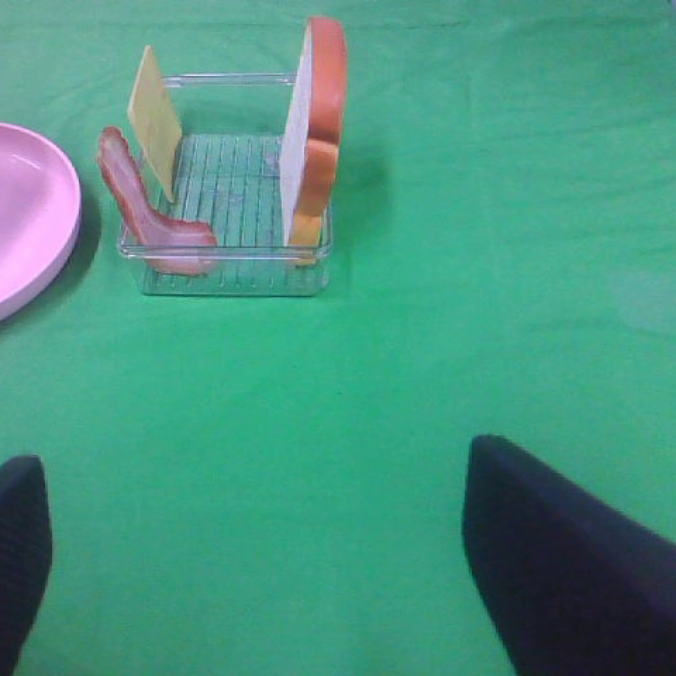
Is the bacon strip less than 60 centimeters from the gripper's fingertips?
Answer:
yes
